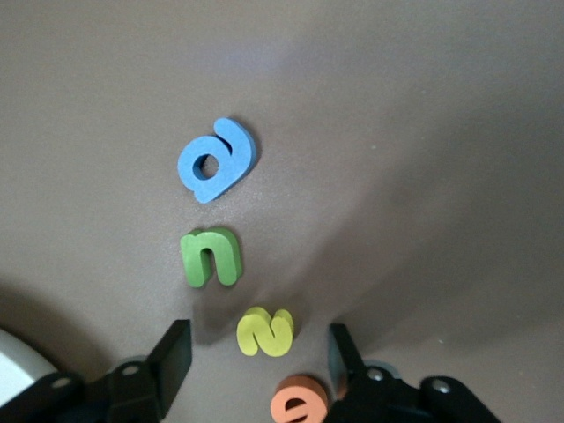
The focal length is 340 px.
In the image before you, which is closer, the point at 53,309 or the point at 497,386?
the point at 497,386

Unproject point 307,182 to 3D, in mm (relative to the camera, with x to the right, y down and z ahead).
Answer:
(10, -13, 143)

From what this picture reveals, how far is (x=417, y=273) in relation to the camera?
0.465 feet

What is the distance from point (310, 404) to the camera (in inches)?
5.85

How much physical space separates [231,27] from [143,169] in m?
0.071

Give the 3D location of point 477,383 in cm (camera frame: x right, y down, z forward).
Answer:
(8.3, 7.4, 14.5)

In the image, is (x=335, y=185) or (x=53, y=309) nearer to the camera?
(x=335, y=185)

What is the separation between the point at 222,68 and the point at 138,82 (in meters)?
0.038

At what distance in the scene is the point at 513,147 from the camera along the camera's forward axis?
128 mm

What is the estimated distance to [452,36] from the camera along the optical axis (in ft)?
0.412

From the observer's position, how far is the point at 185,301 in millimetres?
160

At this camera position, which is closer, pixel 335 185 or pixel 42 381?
pixel 42 381

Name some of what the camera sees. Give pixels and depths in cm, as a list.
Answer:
- orange round letter (300, 401): 15.3 cm

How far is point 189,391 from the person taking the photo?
168 millimetres

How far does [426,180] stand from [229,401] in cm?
13.7

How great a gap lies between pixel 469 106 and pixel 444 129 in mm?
12

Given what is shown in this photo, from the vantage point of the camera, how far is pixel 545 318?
0.137 m

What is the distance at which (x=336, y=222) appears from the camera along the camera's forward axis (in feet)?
0.471
